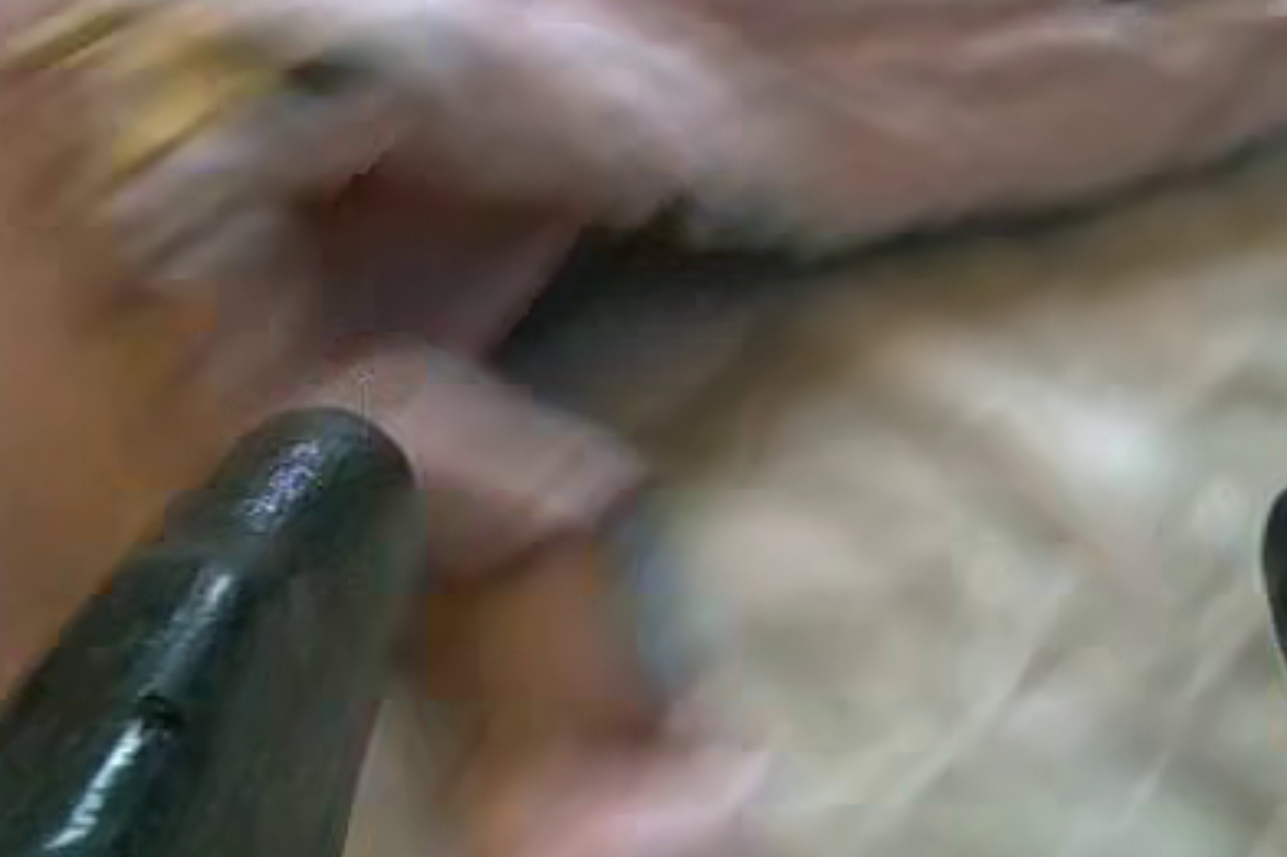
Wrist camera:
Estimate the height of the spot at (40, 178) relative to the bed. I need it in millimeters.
Approximately 80 mm
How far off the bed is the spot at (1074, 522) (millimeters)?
Approximately 0 mm
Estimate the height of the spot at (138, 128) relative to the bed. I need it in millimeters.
Approximately 93 mm
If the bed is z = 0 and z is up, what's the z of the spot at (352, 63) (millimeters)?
Approximately 93 mm
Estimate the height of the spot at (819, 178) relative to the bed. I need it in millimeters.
Approximately 32 mm
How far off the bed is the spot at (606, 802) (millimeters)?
Approximately 16 mm
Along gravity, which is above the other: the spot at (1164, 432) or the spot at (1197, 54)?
The spot at (1197, 54)
